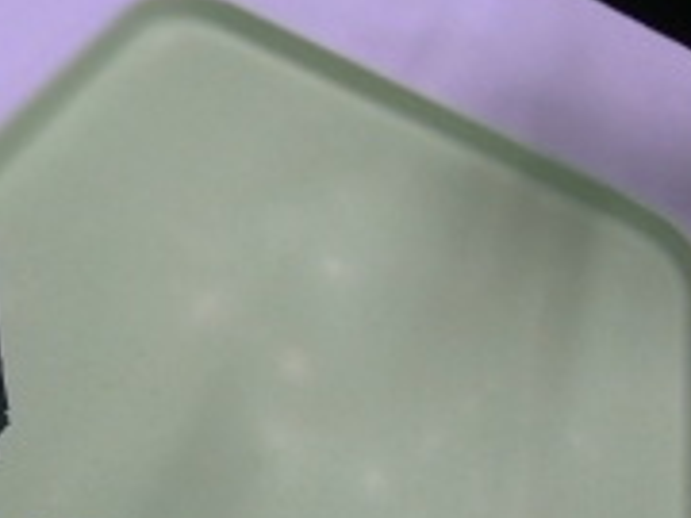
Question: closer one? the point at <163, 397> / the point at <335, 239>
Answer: the point at <163, 397>

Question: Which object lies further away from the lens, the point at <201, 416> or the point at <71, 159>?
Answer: the point at <71, 159>

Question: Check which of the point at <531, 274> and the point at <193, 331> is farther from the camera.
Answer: the point at <531, 274>

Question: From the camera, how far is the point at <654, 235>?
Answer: 36.5 centimeters

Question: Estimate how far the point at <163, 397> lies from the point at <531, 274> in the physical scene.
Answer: 15.6 centimeters

